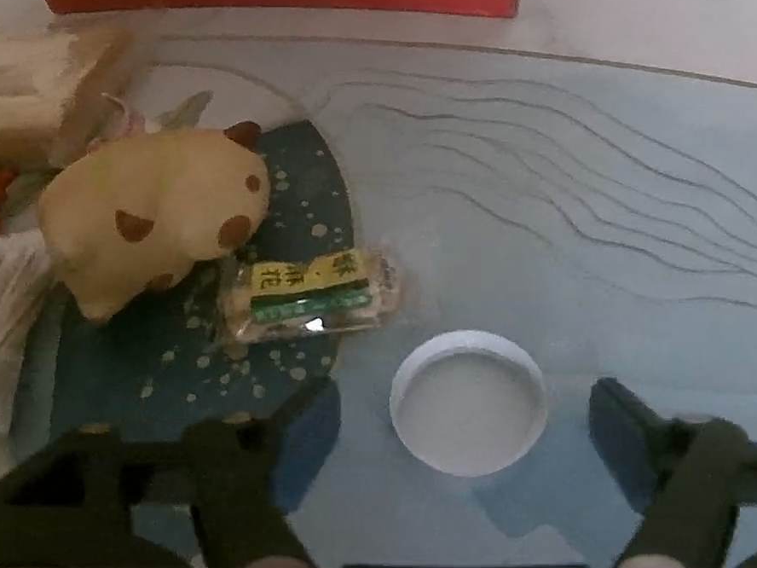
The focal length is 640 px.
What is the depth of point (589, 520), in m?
0.151
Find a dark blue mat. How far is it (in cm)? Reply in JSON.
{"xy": [209, 360], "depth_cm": 18.0}
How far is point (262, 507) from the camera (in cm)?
7.0
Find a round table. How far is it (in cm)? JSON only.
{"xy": [737, 2], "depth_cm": 30.0}
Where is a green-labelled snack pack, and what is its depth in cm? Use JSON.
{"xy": [311, 296], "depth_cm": 17.5}
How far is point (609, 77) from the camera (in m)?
0.258
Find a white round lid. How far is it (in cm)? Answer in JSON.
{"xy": [469, 402], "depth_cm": 16.1}
